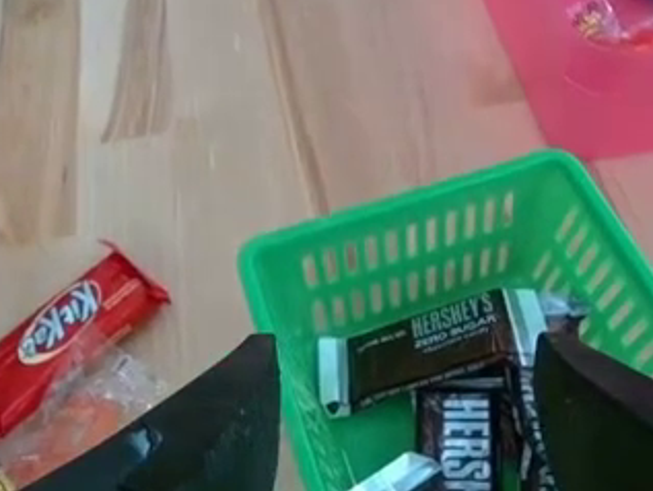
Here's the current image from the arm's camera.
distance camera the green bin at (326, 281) 8.7 inches from the camera.
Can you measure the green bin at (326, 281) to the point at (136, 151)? ~5.0 inches
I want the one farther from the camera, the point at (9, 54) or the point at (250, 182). The point at (9, 54), I'd say.
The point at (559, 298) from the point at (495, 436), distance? They're about 2.0 inches apart.
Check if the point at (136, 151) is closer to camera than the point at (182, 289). No.
